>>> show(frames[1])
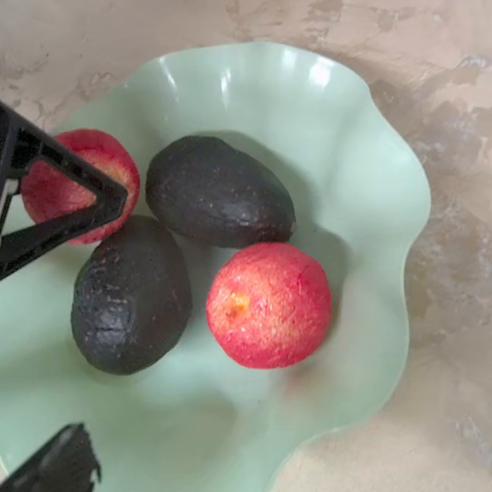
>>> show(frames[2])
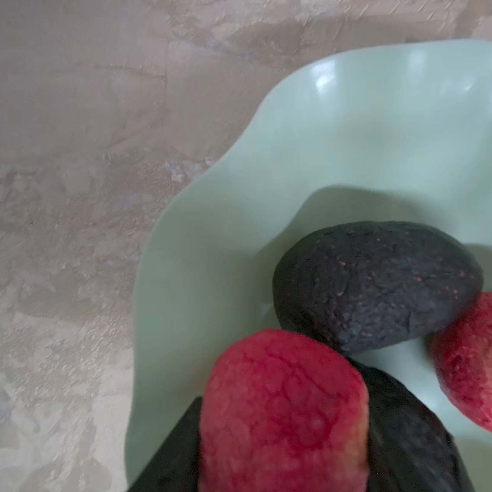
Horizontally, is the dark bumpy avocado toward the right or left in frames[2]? right
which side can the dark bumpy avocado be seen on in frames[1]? left
